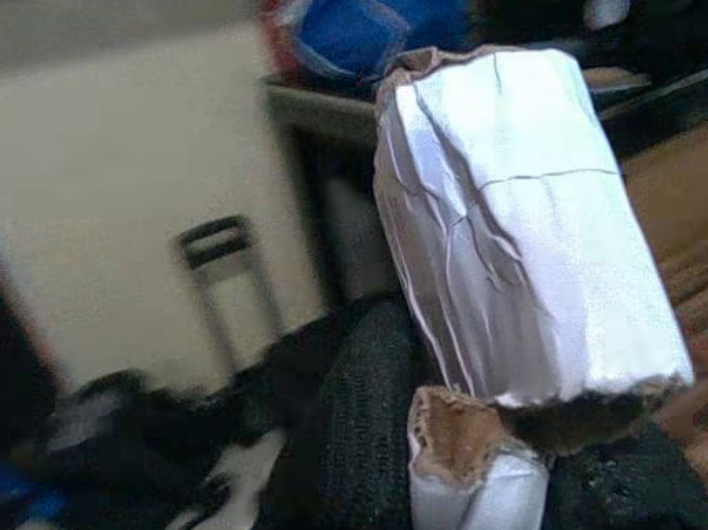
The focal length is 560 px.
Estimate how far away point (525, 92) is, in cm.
6.9
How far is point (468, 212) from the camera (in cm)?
6.7
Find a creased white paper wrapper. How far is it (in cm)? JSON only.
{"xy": [527, 271], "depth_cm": 6.1}
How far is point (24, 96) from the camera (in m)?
0.89
